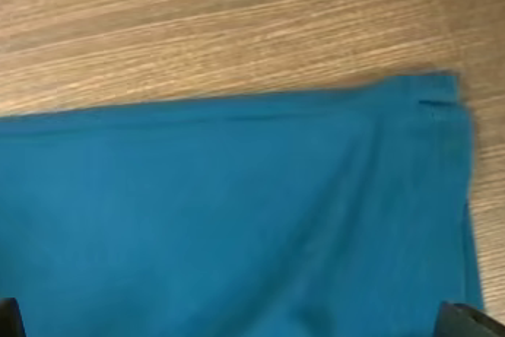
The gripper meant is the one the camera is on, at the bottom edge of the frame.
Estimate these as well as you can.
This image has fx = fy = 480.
How far does the arm still need to advance before the fingertips are even with the blue cloth at (222, 238)?
A. 277 mm
B. 97 mm
C. 164 mm
C
Determine whether the blue cloth at (222, 238) is positioned to the right of the gripper in the frame.
A. No
B. Yes
A
